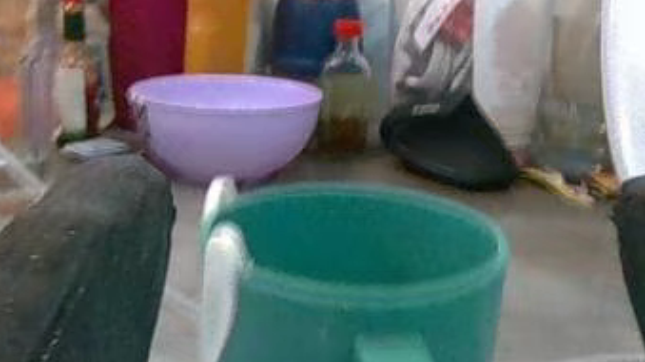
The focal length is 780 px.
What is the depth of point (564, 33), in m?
0.645
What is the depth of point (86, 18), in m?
0.650
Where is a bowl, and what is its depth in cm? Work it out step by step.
Pixel: (206, 126)
Edges: (137, 128), (312, 128)
Size in pixels = 312 − 137 = 175 px
Actual size ≈ 12.5 cm
Distance = focal length × actual size ÷ size in pixels = 780 × 12.5 ÷ 175 = 55.7 cm
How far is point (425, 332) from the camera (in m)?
0.180
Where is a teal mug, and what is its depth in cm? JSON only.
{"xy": [351, 313], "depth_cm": 17.4}
